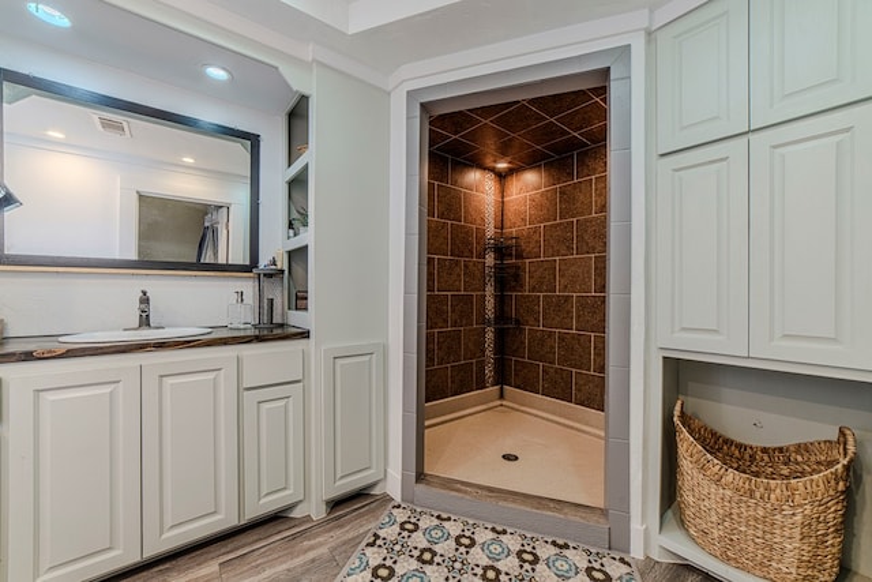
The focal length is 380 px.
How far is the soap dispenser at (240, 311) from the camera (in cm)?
212.1
